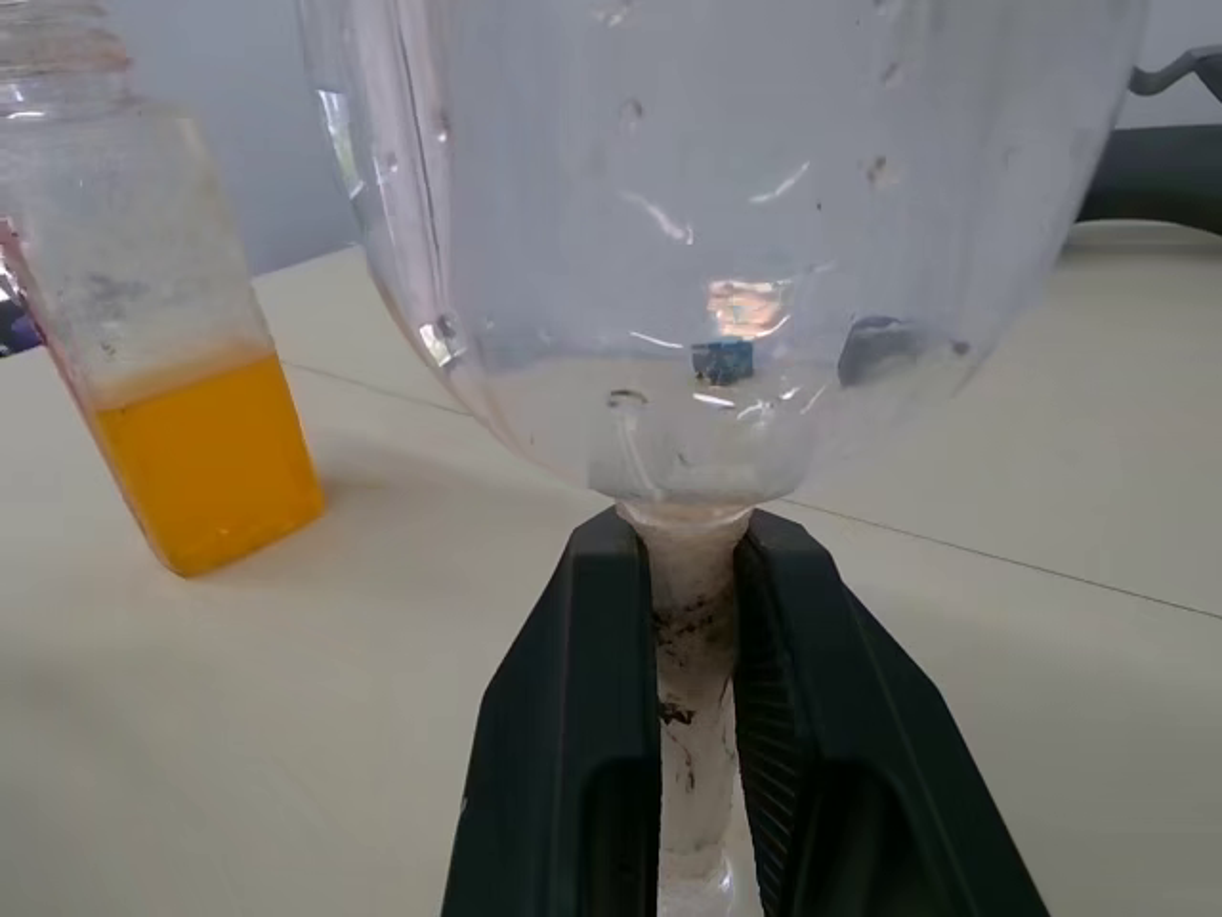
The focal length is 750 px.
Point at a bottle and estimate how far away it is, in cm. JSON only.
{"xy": [146, 314], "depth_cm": 21.6}
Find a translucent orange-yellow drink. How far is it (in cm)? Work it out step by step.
Position in the image: (201, 444)
Opposite edges: (176, 373), (253, 551)
Size in pixels = sqrt((253 - 176)^2 + (551 - 373)^2) = 194 px
Real size: about 6.2 cm
Depth = focal length * real size / size in pixels = 750 * 6.2 / 194 = 24.0 cm
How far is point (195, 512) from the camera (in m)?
0.234
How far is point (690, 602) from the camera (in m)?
0.080
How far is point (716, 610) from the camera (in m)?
0.081
